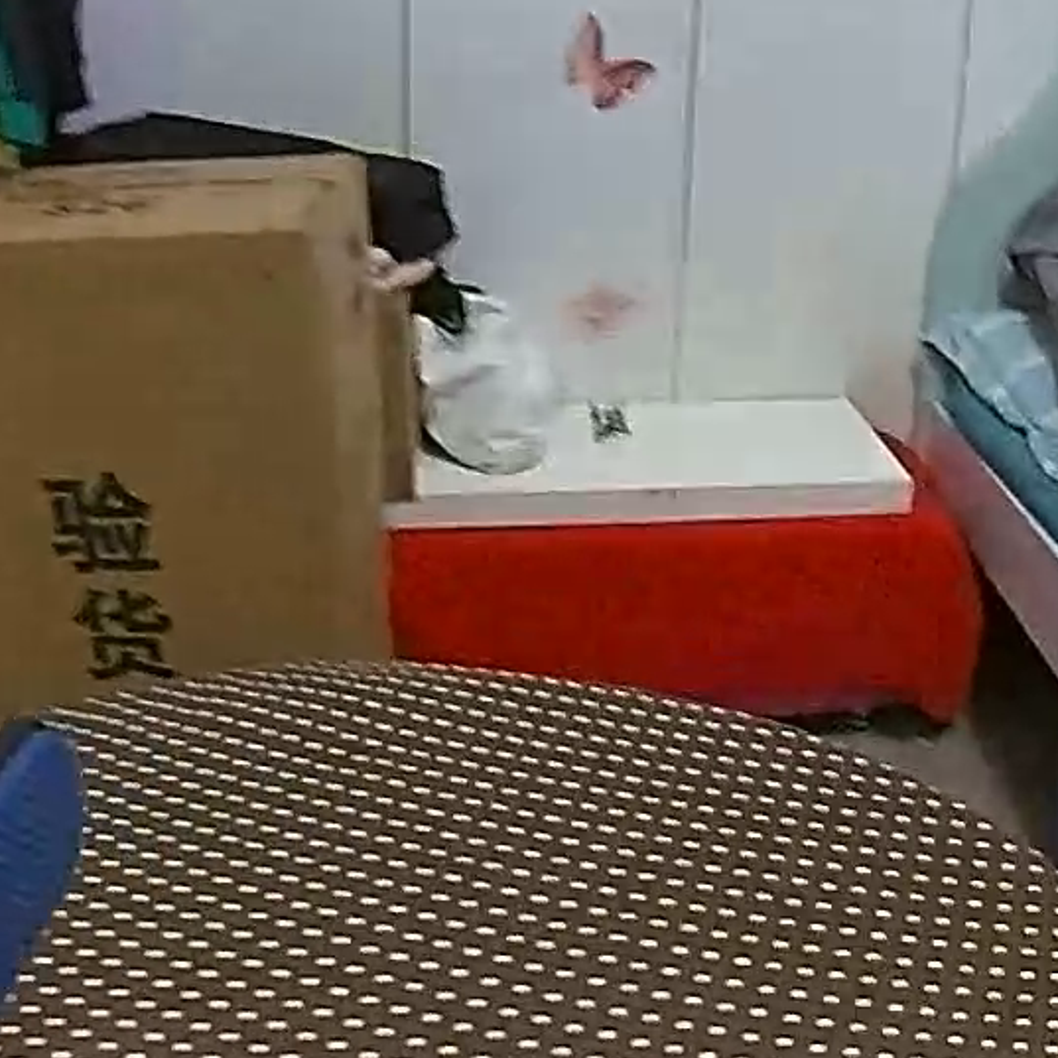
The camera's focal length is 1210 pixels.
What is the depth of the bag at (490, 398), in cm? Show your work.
Real size: about 24.0 cm
Edges: (482, 295), (497, 474)
Apparent size = sqrt((497 - 482)^2 + (474 - 295)^2) = 180 px
Depth = focal length * real size / apparent size = 1210 * 24.0 / 180 = 161.3 cm
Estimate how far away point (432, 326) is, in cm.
156.2
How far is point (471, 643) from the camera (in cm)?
151.4
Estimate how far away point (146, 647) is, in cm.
110.4
